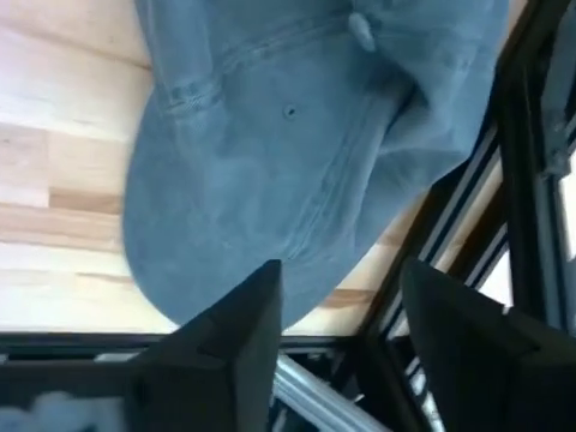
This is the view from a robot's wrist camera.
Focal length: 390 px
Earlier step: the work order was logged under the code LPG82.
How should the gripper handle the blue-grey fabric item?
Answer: It should pinch a raised fold of the fabric gently and lift slowly to avoid snagging it.
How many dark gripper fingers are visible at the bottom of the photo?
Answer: Two fingers.
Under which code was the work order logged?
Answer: The work order was logged under the code LPG82.
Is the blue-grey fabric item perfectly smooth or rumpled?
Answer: Rumpled.
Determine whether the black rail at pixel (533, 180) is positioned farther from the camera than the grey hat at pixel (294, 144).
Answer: Yes
